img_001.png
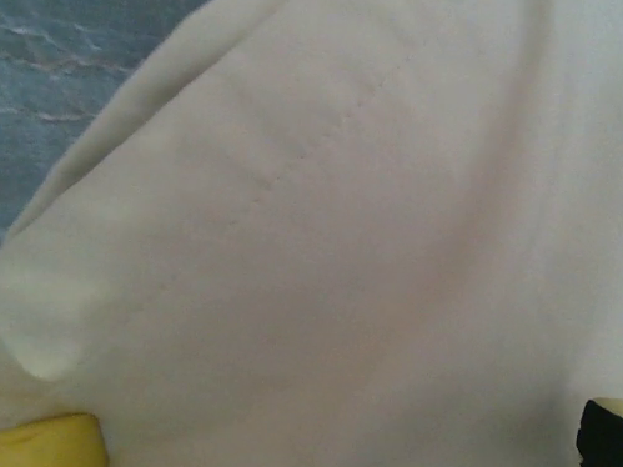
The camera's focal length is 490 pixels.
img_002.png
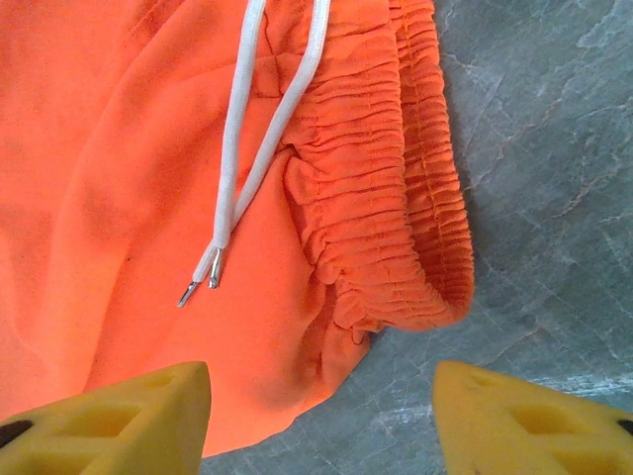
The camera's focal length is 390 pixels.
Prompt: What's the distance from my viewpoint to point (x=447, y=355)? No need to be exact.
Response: roughly 14 cm

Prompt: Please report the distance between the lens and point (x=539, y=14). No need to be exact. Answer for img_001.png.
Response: roughly 12 cm

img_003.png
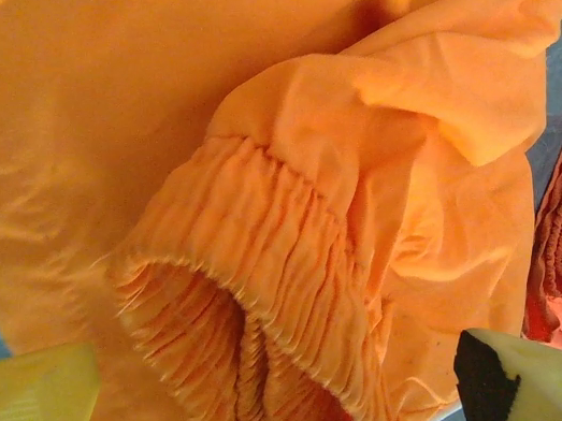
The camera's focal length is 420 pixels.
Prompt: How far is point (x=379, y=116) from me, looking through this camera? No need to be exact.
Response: roughly 13 cm

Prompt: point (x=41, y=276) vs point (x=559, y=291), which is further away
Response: point (x=559, y=291)

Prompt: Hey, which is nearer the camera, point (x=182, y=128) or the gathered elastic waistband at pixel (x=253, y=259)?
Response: the gathered elastic waistband at pixel (x=253, y=259)

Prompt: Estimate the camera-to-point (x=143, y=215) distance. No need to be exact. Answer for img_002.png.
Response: roughly 17 cm

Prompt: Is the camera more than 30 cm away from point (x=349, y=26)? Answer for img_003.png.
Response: no

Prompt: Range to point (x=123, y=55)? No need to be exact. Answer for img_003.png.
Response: roughly 11 cm

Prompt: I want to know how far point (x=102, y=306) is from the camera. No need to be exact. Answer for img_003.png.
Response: roughly 13 cm

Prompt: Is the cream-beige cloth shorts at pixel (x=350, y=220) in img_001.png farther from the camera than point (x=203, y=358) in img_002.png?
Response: no

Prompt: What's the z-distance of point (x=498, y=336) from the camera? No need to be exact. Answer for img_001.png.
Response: roughly 11 cm

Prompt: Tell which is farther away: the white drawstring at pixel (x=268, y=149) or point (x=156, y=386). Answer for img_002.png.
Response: the white drawstring at pixel (x=268, y=149)

